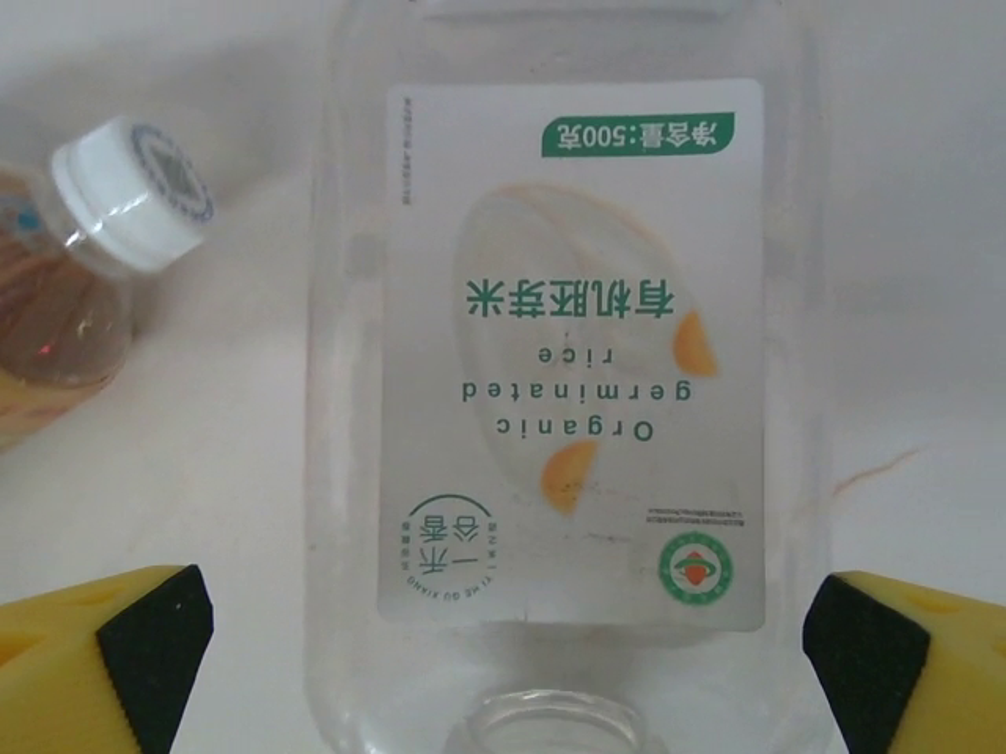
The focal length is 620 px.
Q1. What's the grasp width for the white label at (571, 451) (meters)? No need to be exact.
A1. I'd estimate 0.09 meters.

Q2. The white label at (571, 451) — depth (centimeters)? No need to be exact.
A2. That's 15 centimeters.

